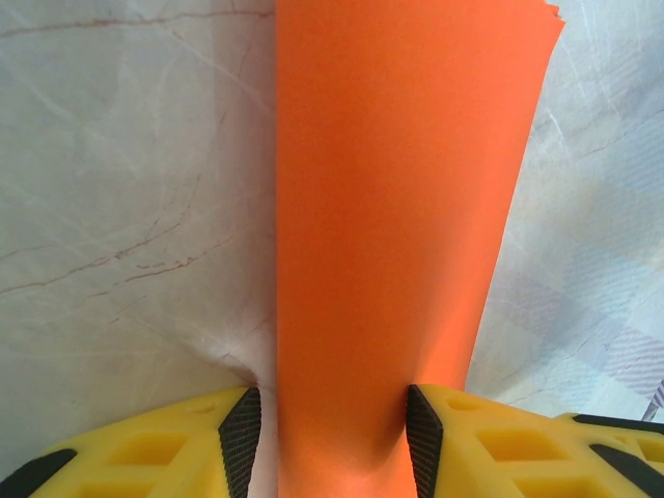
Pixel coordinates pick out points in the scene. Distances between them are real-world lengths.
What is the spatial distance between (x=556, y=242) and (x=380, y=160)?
0.110 m

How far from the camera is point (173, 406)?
0.253 feet

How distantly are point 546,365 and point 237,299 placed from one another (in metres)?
0.186

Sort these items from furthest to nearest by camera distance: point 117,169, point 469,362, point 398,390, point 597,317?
1. point 597,317
2. point 469,362
3. point 398,390
4. point 117,169

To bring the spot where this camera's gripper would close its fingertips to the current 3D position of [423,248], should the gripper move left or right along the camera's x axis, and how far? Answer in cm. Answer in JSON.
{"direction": "right", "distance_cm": 2.2}

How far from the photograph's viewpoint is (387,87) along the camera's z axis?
73mm

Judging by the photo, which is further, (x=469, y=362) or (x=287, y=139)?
(x=469, y=362)

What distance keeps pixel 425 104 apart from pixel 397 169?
0.046 feet

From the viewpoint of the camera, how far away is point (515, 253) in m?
0.138

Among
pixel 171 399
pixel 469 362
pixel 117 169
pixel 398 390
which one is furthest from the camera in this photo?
pixel 469 362

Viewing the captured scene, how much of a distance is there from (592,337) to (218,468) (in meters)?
0.241

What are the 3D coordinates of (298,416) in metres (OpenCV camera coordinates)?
(-0.006, 0.038, 0.094)

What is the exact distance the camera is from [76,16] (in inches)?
1.94

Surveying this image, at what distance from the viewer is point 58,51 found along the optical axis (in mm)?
50

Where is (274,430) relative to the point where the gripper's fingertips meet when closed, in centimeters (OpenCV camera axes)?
(-1.4, 0.9, 0.7)

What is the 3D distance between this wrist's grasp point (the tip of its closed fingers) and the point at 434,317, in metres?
0.036

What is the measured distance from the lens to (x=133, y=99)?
56 millimetres

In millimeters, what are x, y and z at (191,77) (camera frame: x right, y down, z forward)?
(-20, -25, 59)

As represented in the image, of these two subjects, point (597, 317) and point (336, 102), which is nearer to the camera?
point (336, 102)

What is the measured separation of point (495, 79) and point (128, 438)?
104 mm

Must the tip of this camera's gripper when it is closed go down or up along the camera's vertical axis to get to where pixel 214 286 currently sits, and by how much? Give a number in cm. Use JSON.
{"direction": "up", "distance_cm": 2.8}

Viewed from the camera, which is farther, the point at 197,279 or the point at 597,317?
the point at 597,317

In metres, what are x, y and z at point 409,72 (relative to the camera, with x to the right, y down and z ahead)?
(0.015, -0.033, 0.075)

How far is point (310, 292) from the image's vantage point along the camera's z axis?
0.083 meters

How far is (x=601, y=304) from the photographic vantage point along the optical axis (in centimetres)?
21.9

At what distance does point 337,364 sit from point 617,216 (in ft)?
0.537

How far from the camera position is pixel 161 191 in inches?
2.49
